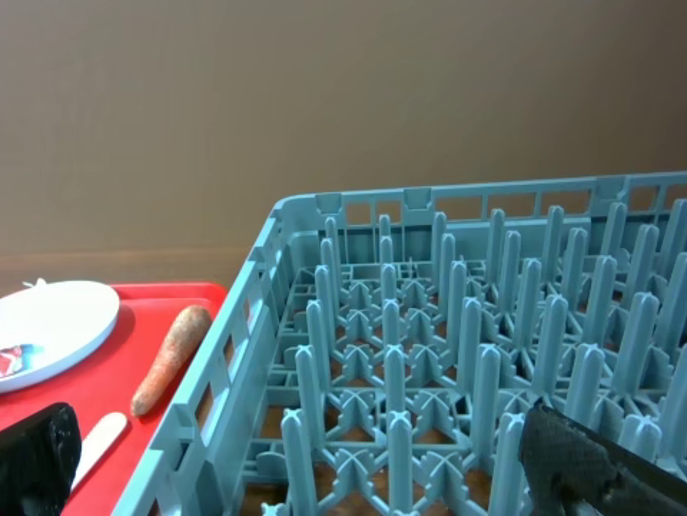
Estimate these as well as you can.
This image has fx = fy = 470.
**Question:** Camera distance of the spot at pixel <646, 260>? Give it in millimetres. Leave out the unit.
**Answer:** 420

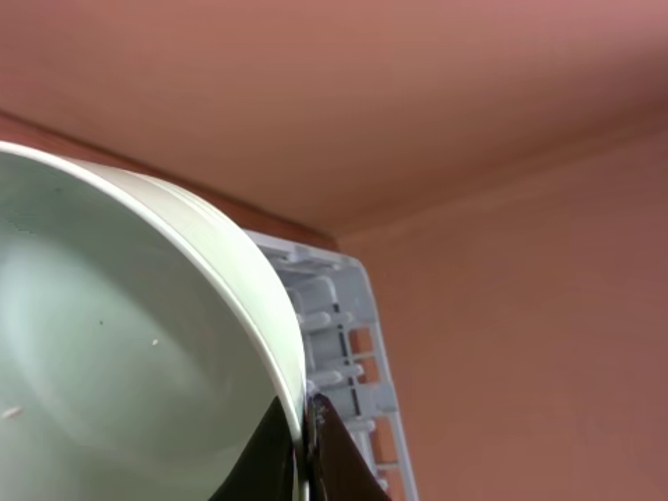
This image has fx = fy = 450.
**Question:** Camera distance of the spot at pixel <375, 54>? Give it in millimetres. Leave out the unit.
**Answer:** 315

